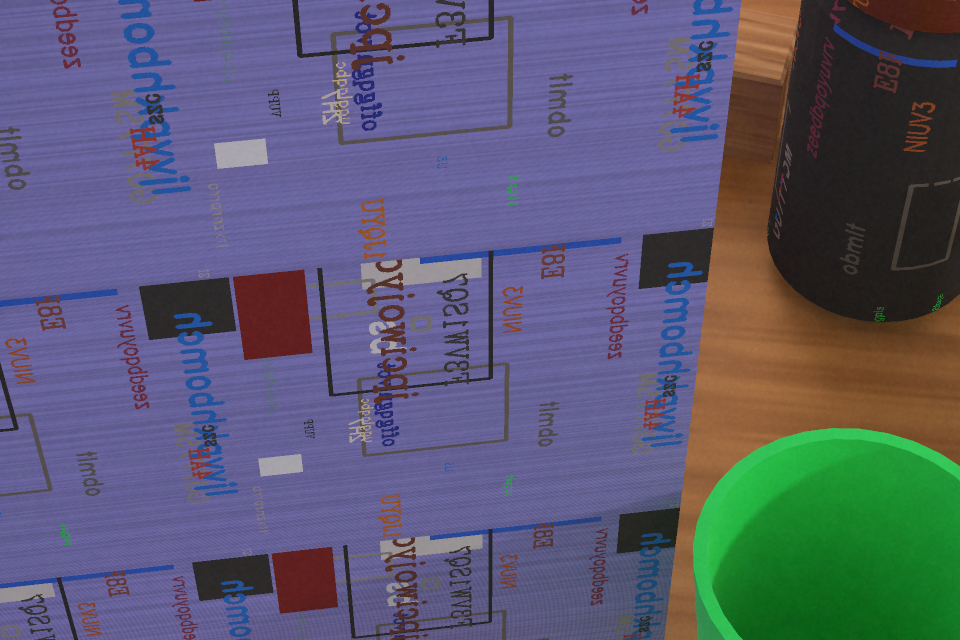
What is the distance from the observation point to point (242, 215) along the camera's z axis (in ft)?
1.307

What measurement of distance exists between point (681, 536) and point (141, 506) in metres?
0.184

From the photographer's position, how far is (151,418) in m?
0.442

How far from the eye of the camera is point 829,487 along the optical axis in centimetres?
50.5

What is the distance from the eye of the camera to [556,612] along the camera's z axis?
520 mm

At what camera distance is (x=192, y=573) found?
48.7 centimetres

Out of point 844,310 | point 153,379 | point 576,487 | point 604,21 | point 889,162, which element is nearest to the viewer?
point 604,21

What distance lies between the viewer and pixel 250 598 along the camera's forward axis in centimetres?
49.8

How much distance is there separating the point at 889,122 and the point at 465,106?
0.220 metres

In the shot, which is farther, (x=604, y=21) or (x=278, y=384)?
(x=278, y=384)

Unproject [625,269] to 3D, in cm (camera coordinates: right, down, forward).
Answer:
(2.8, -1.0, 42.5)

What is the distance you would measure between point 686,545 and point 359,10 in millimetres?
269

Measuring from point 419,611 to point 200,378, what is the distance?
0.104m

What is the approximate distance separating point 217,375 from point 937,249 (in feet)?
0.839

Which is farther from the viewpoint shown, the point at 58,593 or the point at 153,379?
the point at 58,593

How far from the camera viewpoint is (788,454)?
1.617 feet

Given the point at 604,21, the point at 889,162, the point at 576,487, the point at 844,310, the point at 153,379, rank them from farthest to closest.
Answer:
the point at 844,310
the point at 889,162
the point at 576,487
the point at 153,379
the point at 604,21

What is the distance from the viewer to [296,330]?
426 millimetres

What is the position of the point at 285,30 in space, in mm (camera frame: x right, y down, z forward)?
(-32, -48, 365)

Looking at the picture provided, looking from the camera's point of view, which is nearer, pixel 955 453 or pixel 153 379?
pixel 153 379

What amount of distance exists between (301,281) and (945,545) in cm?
17.2

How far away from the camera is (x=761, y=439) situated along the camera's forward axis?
619mm

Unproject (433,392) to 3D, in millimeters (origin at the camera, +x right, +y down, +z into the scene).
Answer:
(-9, 15, 447)
